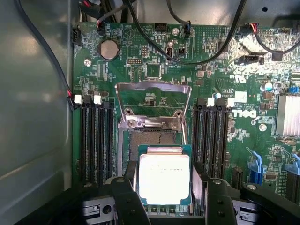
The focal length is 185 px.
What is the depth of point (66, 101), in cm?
20.1
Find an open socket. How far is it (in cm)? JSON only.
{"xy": [154, 137], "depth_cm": 20.2}
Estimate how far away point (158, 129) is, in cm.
20.2
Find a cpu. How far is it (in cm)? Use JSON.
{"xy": [164, 177], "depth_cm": 14.0}
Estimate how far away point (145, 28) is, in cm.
20.0
